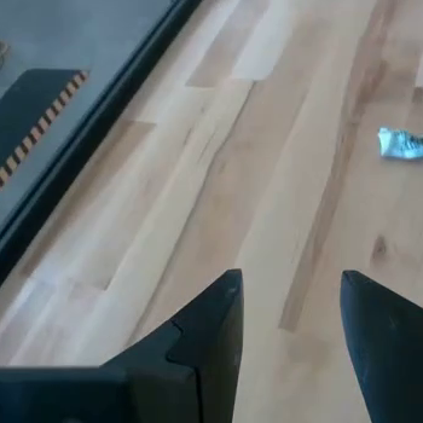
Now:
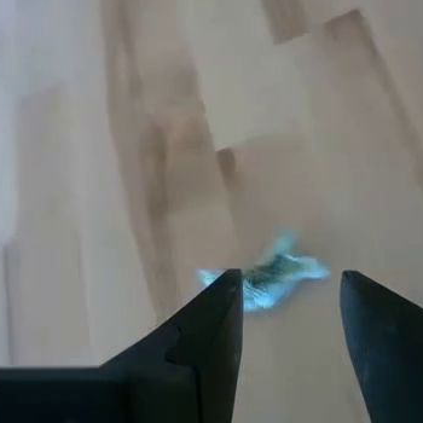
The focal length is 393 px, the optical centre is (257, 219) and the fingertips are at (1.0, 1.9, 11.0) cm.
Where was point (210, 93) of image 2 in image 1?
out of view
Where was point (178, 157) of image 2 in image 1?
[389, 81]
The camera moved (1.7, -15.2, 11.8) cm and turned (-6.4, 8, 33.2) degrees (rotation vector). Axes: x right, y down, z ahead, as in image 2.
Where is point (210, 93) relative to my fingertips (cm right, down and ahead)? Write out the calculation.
Match in image 1: out of view, so can't triangulate
Depth: about 21.1 cm
Right of the camera = (x - centre x) * depth / focal length = (210 - 257) * 21.1 / 393 = -2.5 cm
Down from the camera = (y - centre y) * depth / focal length = (93 - 219) * 21.1 / 393 = -6.8 cm
From the fingertips = (right, down, depth) - fingertips = (-2.5, -6.8, 21.1) - (1.0, 1.9, 11.0) = (-3.5, -8.7, 10.1) cm
Would closing now pinch that exact spot? no
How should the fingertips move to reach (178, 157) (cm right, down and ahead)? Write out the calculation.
Match in image 1: (389, 81)
Lens distortion: small
Corrected for the turn = (389, 81) rotated by (6.4, -8, -33.2) degrees = (227, -2)
Shift in y = -2 - 157 = -159 px
Pixels from centre = -2 - 219 = -221 px
Depth = (focal length * move down - pixels from centre * move ahead) / shift = (393 * (-15.2) - (-221) * 11.8) / (-159) = (-5973.6 - (-2607.8)) / (-159) = -3365.8 / (-159) = 21.2 cm
Right of the camera = (x - centre x) * depth / focal length = (178 - 257) * 21.2 / 393 = -4.3 cm
Down from the camera = (y - centre y) * depth / focal length = (157 - 219) * 21.2 / 393 = -3.3 cm
From the fingertips = (right, down, depth) - fingertips = (-4.3, -3.3, 21.2) - (1.0, 1.9, 11.0) = (-5.3, -5.2, 10.2) cm
Would closing now pinch that exact spot? no
